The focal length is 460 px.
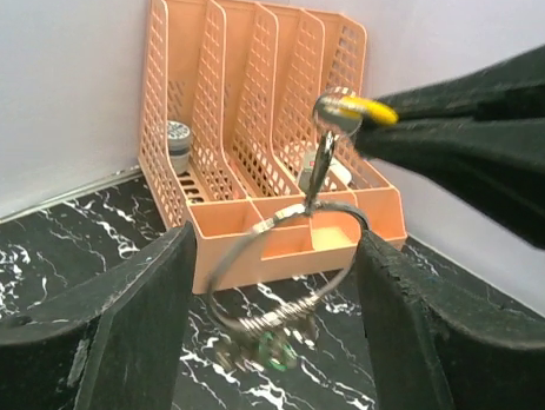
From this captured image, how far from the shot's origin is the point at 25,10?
52.0 centimetres

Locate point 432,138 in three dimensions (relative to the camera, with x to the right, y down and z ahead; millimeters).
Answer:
(49, -20, 139)

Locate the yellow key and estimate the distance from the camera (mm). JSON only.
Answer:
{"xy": [367, 111], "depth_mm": 152}

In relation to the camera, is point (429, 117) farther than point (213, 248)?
No

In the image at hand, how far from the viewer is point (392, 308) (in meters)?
0.102

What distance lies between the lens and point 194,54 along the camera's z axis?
0.701 m

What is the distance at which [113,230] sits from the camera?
62.0 centimetres

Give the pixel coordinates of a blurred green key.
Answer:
(280, 358)

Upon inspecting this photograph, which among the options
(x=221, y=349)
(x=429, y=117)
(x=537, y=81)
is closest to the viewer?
(x=537, y=81)

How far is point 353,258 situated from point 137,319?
573mm

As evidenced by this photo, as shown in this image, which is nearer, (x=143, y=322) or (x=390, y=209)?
(x=143, y=322)

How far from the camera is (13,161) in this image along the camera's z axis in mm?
598

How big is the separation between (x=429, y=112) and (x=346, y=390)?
41.8cm

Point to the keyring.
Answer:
(226, 251)

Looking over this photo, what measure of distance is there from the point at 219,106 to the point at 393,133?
53.6 centimetres

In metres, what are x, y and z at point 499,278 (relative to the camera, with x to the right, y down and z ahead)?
(0.355, 0.115, 0.717)

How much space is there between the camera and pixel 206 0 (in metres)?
0.655

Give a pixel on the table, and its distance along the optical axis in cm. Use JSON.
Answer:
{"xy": [5, 275], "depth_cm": 52.0}

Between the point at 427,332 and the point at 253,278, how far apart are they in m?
0.517

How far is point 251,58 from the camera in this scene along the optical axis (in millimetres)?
726

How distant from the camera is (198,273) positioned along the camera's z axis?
544 mm
